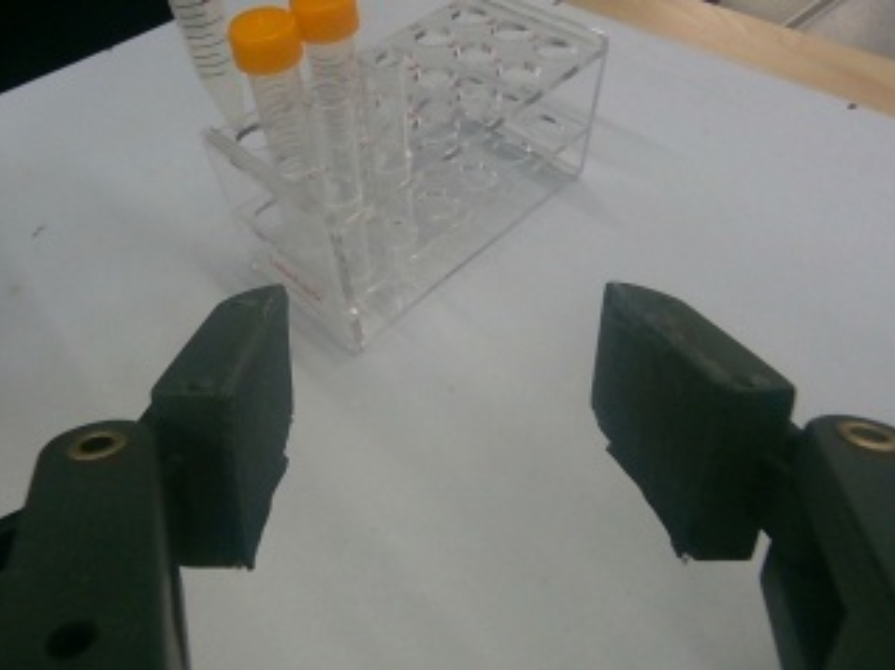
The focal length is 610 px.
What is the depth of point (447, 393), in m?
0.24
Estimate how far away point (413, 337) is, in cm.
25.7
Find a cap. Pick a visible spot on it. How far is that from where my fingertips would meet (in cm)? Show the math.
Where the fingertips would meet: pixel (448, 382), depth: about 11.2 cm
Cap: pixel (259, 49), depth: about 17.8 cm
Forward = object depth - fingertip depth = 17.8 - 11.2 = 6.6 cm
Right of the fingertips: about -5.0 cm
Down from the fingertips: about -9.3 cm
Total distance = sqrt(forward^2 + right^2 + down^2) = sqrt(6.6^2 + (-5.0)^2 + (-9.3)^2) = 12.5 cm
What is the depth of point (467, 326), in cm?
25.9
